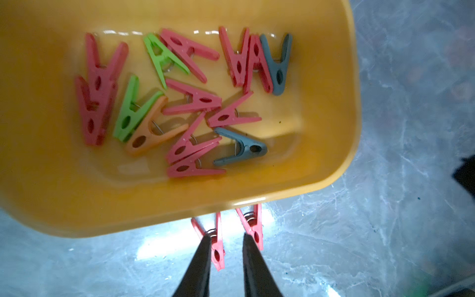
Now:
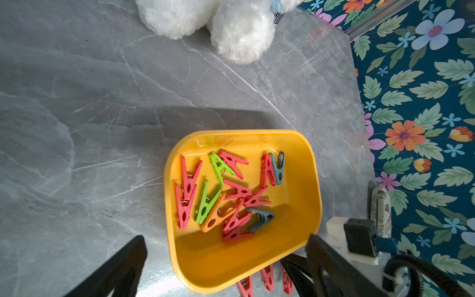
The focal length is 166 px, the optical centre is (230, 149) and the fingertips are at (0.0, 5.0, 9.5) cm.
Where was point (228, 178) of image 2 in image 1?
[178, 79]
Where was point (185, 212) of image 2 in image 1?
[93, 120]
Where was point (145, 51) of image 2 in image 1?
out of view
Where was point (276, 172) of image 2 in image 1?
[272, 68]
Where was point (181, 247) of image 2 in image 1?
[89, 171]
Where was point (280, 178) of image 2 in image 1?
[281, 80]
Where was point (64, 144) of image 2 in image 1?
out of view
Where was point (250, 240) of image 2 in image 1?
[214, 180]
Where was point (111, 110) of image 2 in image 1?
out of view
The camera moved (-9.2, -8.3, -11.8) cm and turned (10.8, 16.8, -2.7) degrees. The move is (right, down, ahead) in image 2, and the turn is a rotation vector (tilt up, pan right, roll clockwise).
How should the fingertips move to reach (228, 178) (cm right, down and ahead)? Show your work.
Same point in image 1: (178, 79)
Lens distortion: small
With the camera's turn undone = (178, 79) rotated by (-10.8, -16.8, 2.7) degrees = (126, 103)
Shift in x = 126 - 228 = -102 px
Pixels from centre = 126 - 230 = -104 px
Depth = (focal length · move right - pixels from centre · move ahead) / shift = (166 · (-9.2) - (-104) · (-11.8)) / (-102) = (-1527.2 - 1227.2) / (-102) = -2754.4 / (-102) = 27.0 cm
Right of the camera ≈ -0.3 cm
Down from the camera ≈ 4.4 cm
Offset = (right, down, depth) - fingertips = (-0.3, 4.4, 27.0) - (0.0, 5.0, 9.5) = (-0.3, -0.6, 17.5) cm
Between the fingers? no
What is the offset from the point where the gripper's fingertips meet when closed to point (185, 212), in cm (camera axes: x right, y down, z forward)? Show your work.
Same point in image 1: (93, 120)
Lens distortion: small
With the camera's turn undone = (93, 120) rotated by (-10.8, -16.8, 2.7) degrees = (-12, 137)
Shift in x = -12 - 185 = -197 px
Pixels from centre = -12 - 230 = -242 px
Depth = (focal length · move right - pixels from centre · move ahead) / shift = (166 · (-9.2) - (-242) · (-11.8)) / (-197) = (-1527.2 - 2855.6) / (-197) = -4382.8 / (-197) = 22.2 cm
Right of the camera ≈ -5.9 cm
Down from the camera ≈ 8.0 cm
Offset = (right, down, depth) - fingertips = (-5.9, 8.0, 22.2) - (0.0, 5.0, 9.5) = (-5.9, 3.0, 12.7) cm
Between the fingers? no
